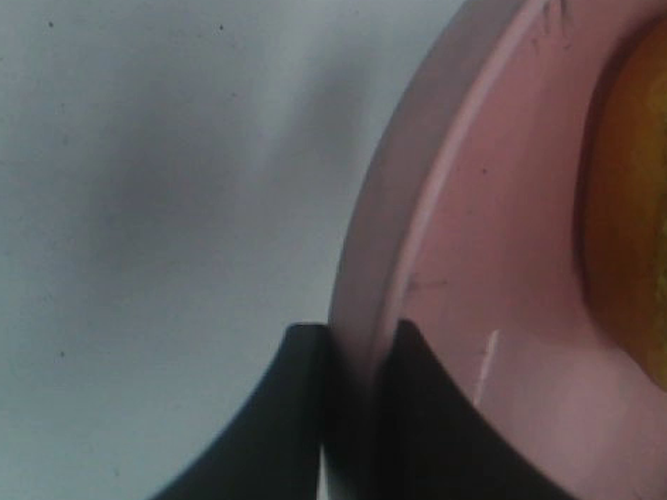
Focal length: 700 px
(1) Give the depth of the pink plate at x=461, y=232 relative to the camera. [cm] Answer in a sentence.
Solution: The distance from the camera to the pink plate at x=461, y=232 is 14.5 cm.
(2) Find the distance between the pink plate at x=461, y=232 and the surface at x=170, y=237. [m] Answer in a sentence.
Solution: Measured in 3D, the distance from the pink plate at x=461, y=232 to the surface at x=170, y=237 is 0.127 m.
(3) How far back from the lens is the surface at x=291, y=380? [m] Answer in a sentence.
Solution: Along the camera's viewing axis, the surface at x=291, y=380 is 0.096 m out.
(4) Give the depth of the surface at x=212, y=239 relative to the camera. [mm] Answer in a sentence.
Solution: Measured from the camera, the surface at x=212, y=239 is 250 mm away.
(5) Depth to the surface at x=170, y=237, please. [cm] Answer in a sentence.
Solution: The estimated depth of the surface at x=170, y=237 from the camera is 24.2 cm.
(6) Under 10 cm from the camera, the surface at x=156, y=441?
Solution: no
